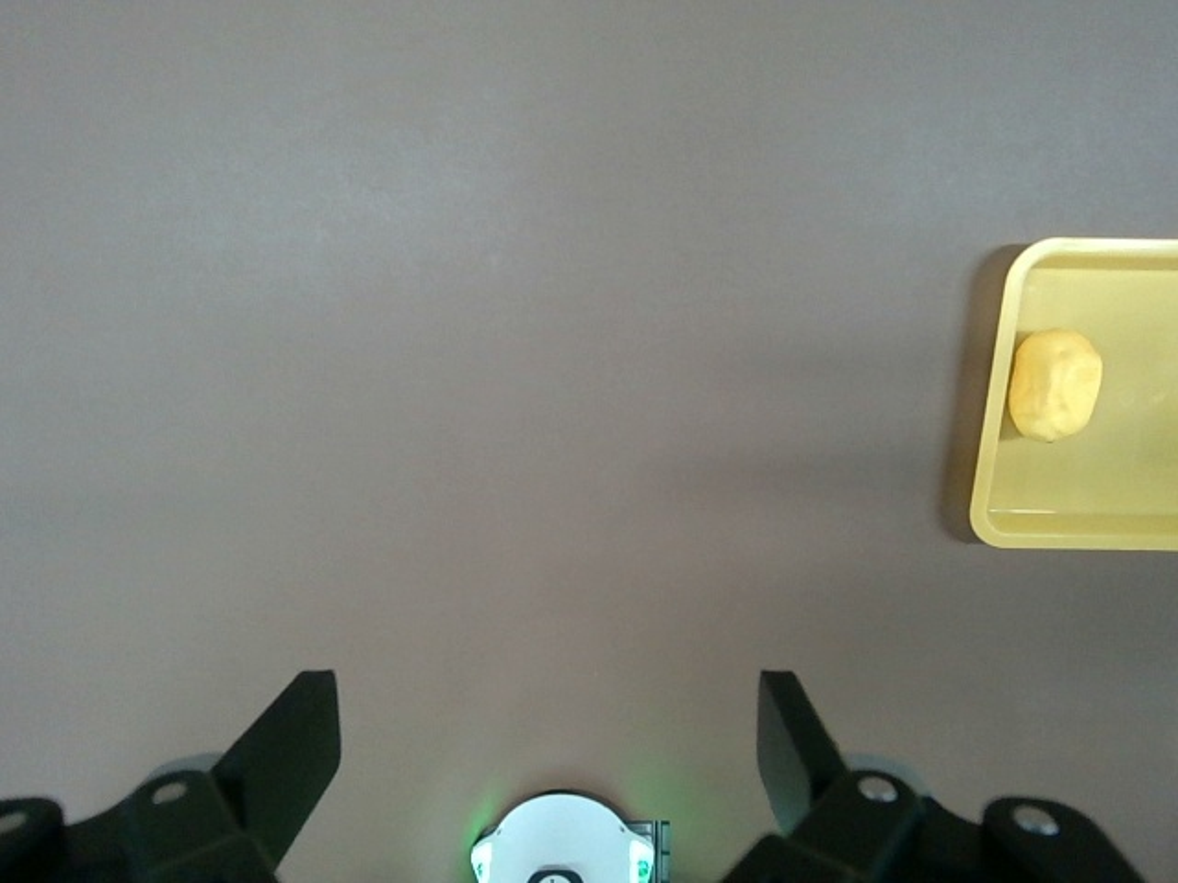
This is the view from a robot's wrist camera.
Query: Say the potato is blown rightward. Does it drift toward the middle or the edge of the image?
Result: the edge
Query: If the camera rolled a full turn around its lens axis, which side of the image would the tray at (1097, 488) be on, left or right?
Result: right
